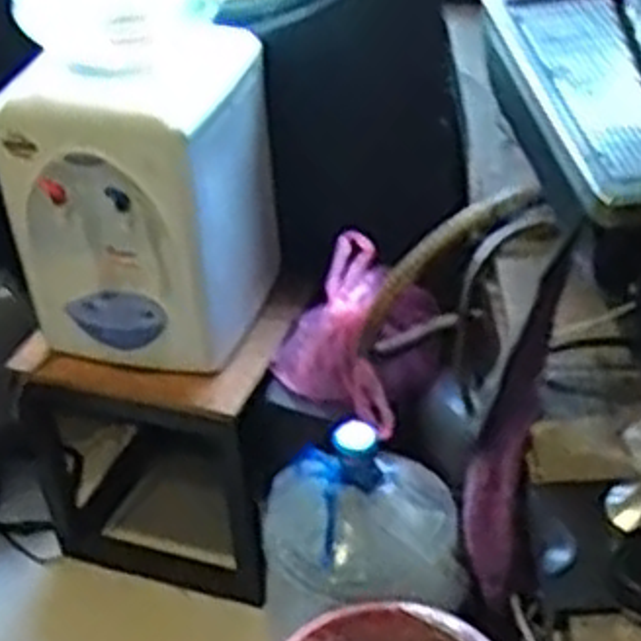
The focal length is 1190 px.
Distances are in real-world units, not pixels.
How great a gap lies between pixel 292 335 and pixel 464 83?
539 mm

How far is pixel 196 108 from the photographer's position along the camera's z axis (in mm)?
1799

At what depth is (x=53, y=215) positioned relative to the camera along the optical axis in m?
1.738

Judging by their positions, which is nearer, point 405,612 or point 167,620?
point 405,612

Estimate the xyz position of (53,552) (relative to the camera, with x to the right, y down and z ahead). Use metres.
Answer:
(-0.504, 0.435, 2.202)

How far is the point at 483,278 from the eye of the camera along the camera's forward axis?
1.197 meters

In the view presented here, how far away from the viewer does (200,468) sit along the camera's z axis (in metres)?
2.126

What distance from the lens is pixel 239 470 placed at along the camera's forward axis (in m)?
2.080

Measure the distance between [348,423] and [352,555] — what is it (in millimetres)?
191

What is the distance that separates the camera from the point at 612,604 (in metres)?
0.835

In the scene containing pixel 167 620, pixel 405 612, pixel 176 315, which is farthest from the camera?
pixel 167 620

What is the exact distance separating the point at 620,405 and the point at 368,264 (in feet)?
2.654

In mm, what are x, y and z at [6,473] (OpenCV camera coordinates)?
(-604, 294, 2256)

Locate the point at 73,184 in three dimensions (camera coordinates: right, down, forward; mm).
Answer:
(-350, -191, 1703)

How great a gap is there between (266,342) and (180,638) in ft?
1.715

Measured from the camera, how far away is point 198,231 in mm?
1709

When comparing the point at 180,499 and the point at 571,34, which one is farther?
the point at 180,499

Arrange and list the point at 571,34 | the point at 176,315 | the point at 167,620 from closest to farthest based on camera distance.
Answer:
the point at 571,34 < the point at 176,315 < the point at 167,620

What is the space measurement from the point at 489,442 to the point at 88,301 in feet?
3.214

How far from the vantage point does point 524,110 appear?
1.098 metres

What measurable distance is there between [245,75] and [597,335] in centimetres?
89.8

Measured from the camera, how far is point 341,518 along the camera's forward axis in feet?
5.414

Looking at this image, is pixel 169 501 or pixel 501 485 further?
pixel 169 501
